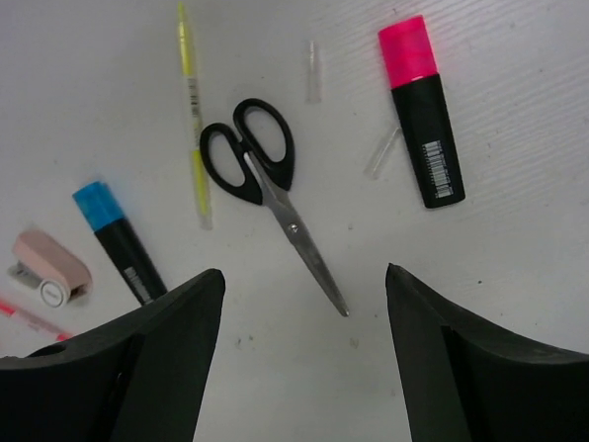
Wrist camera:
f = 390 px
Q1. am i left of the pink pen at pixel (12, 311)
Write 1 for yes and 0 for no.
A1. 0

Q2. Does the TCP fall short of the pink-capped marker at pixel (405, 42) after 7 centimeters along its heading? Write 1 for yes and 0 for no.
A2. 1

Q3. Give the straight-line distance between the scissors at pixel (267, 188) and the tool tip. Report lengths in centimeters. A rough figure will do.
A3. Roughly 12 centimeters.

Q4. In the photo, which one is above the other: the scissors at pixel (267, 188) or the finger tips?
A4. The scissors at pixel (267, 188).

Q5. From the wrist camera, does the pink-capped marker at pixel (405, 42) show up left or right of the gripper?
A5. Right.

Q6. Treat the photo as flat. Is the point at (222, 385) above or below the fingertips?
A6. Below.

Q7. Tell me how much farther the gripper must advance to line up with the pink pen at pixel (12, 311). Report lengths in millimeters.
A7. Roughly 84 millimeters.

